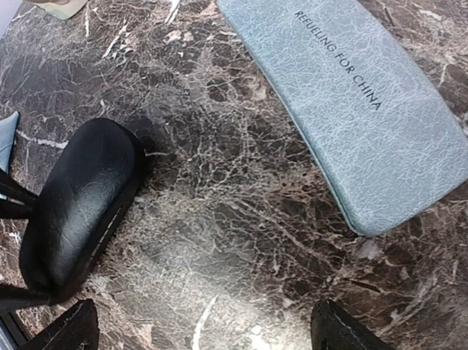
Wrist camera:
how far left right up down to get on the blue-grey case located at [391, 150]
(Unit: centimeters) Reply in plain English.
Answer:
8 centimeters right and 6 centimeters up to line up with the blue-grey case.
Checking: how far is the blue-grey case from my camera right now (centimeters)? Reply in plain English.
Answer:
10 centimeters, roughly.
